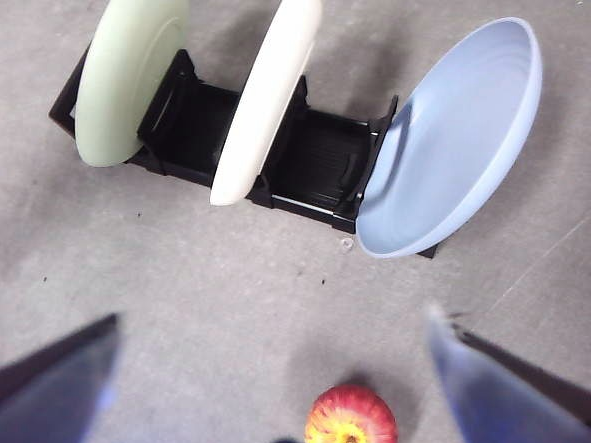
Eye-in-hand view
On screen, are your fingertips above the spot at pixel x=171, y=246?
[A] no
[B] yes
A
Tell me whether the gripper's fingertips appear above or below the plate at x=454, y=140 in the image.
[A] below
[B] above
A
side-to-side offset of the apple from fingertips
Right by 1.1cm
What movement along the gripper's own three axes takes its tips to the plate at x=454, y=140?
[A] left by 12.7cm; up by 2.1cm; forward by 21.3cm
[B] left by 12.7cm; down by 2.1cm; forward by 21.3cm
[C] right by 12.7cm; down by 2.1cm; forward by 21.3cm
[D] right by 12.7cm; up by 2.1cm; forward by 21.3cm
D
